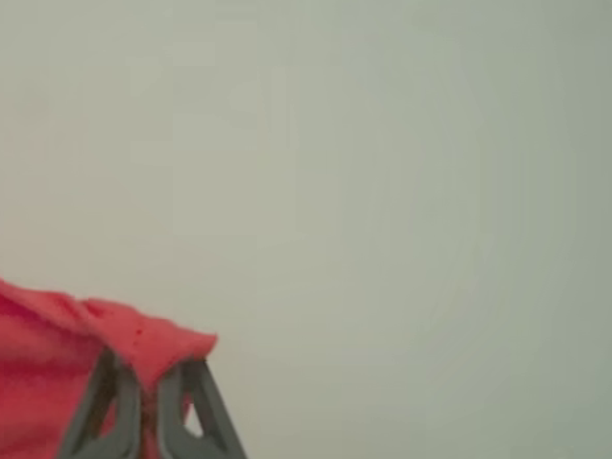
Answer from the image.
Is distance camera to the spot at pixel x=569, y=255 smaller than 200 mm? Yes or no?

no

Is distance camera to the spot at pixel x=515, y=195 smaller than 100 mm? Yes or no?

no

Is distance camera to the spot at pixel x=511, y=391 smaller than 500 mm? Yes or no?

yes

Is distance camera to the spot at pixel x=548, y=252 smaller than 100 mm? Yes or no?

no

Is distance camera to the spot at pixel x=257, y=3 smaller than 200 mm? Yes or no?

no

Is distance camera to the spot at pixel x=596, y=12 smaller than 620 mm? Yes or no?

yes

